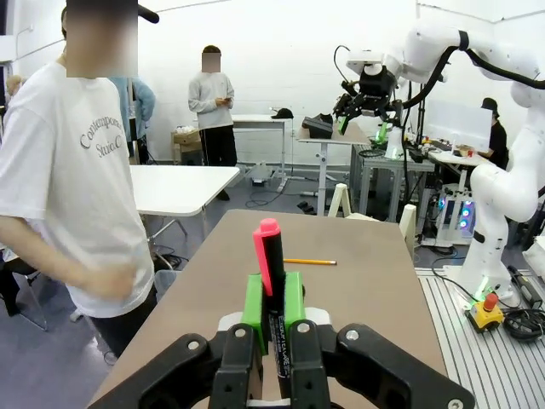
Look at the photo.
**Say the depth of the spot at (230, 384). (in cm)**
8.1 cm.

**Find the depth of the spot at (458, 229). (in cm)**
268.0 cm.

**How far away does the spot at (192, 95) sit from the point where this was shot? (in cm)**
307.9 cm.

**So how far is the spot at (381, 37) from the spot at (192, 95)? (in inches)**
103.9 in.

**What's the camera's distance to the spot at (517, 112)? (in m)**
2.890 m.

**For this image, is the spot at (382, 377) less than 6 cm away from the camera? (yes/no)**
No.

